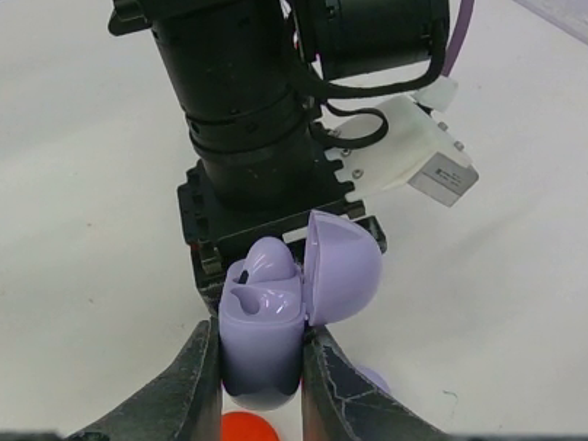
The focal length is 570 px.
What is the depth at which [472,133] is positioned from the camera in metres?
0.51

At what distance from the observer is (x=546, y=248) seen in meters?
0.43

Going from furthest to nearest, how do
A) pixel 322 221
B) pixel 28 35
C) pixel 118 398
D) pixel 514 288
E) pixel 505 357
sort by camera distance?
pixel 28 35 → pixel 514 288 → pixel 505 357 → pixel 118 398 → pixel 322 221

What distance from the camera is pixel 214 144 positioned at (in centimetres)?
26.4

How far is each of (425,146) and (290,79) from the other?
8.0cm

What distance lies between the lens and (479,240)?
1.420 feet

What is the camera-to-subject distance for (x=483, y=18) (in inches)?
24.81

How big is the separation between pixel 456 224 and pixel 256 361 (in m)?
0.35

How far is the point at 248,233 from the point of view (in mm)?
284

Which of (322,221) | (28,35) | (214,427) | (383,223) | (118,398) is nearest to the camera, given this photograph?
(214,427)

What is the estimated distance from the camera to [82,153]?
1.546ft

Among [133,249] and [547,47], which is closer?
[133,249]

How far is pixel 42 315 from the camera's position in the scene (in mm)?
372

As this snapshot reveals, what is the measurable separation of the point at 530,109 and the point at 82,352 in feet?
1.44

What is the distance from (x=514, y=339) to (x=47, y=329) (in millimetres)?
311

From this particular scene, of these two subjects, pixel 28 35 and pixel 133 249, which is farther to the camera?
pixel 28 35

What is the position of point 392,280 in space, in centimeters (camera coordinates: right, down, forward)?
(7.0, 4.3, 40.6)

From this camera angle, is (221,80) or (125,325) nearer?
(221,80)

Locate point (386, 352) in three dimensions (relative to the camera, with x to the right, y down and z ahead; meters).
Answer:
(0.060, 0.087, 0.368)

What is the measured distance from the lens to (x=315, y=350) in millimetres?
118

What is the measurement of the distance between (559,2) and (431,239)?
0.35 meters

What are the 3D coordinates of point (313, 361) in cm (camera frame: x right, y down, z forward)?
(0.4, 2.9, 11.4)

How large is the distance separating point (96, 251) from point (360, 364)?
20.5cm
